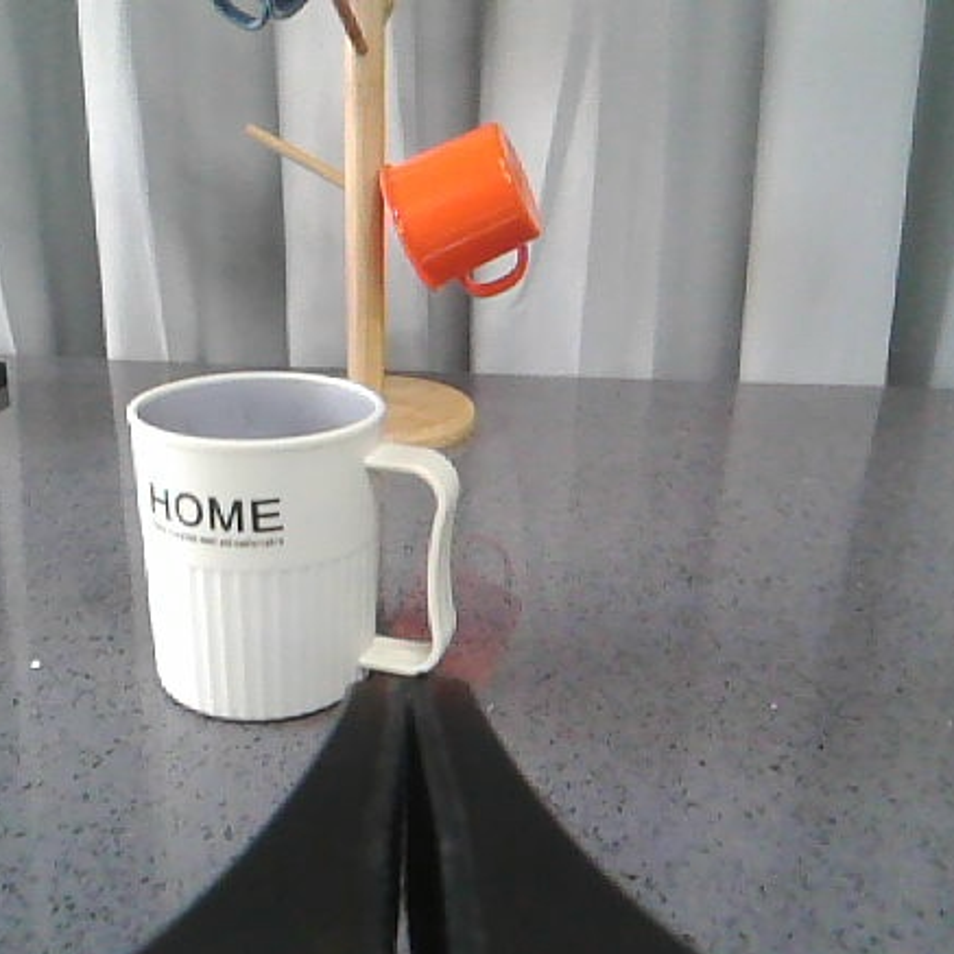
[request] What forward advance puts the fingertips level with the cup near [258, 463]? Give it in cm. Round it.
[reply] 20
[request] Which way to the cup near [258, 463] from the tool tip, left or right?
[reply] left
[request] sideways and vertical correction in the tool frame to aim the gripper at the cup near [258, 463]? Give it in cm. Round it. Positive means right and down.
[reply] (-5, 3)
